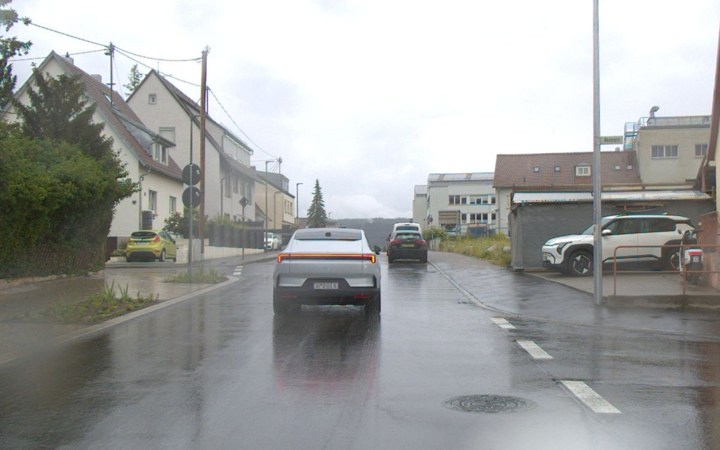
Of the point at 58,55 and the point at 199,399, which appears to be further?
the point at 58,55

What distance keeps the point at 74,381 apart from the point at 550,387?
16.2 metres

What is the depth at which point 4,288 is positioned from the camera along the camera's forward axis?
1864cm

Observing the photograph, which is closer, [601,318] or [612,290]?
[601,318]

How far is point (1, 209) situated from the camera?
1785 cm

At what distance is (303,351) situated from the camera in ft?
45.9

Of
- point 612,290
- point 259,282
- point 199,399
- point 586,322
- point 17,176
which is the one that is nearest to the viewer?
point 199,399

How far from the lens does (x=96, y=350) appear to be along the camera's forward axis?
2335cm

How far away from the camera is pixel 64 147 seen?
904 inches

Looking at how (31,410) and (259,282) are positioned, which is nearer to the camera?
(259,282)

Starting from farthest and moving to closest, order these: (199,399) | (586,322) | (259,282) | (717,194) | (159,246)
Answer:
1. (159,246)
2. (717,194)
3. (259,282)
4. (586,322)
5. (199,399)

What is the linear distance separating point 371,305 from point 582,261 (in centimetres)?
944

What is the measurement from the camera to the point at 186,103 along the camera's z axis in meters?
62.9

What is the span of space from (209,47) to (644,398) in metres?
34.1

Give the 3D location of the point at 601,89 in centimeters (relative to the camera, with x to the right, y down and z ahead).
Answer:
(464, -249, 1546)

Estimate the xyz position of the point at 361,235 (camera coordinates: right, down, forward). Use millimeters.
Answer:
(32, 178, 14287)

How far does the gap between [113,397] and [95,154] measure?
268 inches

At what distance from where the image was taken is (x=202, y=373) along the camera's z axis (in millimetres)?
8657

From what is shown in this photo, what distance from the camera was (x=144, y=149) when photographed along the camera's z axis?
4563 centimetres

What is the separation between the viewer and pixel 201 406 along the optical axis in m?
7.09

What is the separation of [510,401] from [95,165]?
59.3 ft

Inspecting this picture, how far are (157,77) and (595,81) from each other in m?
50.2

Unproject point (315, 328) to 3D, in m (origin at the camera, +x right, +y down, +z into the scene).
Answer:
(-0.77, 1.69, 14.04)
